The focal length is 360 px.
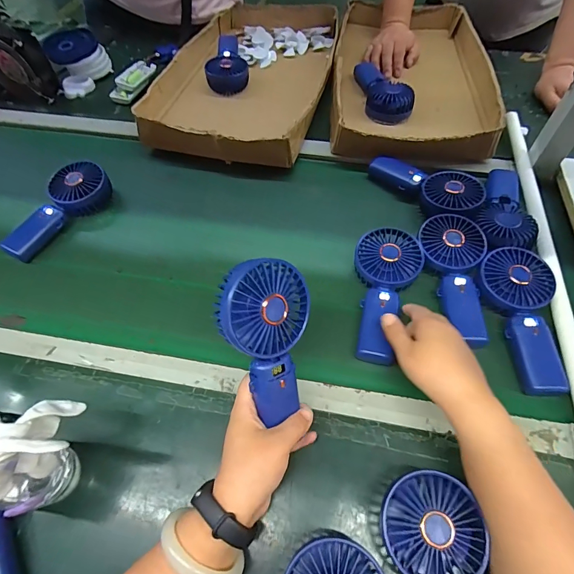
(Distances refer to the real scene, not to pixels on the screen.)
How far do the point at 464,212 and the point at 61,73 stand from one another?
82.2 cm

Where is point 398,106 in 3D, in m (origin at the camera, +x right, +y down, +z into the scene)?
(0.202, -0.327, 0.662)

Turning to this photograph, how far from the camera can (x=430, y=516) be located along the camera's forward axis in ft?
1.017

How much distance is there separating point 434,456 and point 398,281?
20.2cm

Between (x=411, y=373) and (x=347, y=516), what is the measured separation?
0.153 m

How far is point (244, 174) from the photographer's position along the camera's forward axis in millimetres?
652

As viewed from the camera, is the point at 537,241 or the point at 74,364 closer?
the point at 74,364

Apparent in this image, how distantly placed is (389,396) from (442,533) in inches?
5.46

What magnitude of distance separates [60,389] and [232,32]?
0.877m

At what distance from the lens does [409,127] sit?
71.5 centimetres

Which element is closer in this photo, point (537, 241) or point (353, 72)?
point (537, 241)

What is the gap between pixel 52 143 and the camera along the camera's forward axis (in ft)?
2.426

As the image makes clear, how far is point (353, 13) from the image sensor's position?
2.742ft

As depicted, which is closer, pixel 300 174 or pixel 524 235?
pixel 524 235

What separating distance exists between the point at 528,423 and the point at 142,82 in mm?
867

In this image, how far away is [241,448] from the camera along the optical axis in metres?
0.313

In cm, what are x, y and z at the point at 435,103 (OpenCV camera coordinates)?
(29.8, -36.7, 73.0)

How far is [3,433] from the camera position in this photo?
0.272 meters

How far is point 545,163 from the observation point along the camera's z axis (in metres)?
0.570

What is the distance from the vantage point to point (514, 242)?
0.487 m

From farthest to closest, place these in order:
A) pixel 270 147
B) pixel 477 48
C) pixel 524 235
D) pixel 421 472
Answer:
1. pixel 477 48
2. pixel 270 147
3. pixel 524 235
4. pixel 421 472

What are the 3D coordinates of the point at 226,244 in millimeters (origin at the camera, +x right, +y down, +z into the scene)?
(-93, -66, 565)

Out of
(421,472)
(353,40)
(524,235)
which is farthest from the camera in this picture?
(353,40)
